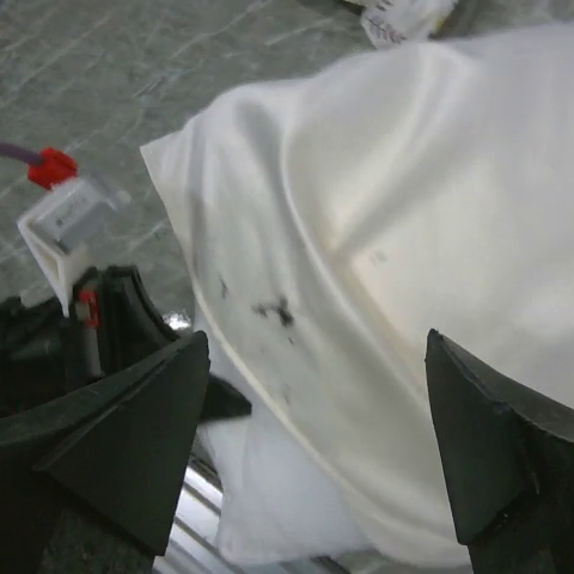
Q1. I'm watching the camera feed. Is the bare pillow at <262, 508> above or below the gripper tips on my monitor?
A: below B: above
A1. A: below

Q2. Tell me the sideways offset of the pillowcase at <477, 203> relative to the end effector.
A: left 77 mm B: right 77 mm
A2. B: right 77 mm

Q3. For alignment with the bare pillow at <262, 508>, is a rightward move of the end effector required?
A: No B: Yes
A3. A: No

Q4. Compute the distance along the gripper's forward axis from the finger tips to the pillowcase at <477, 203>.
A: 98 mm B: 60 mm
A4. A: 98 mm

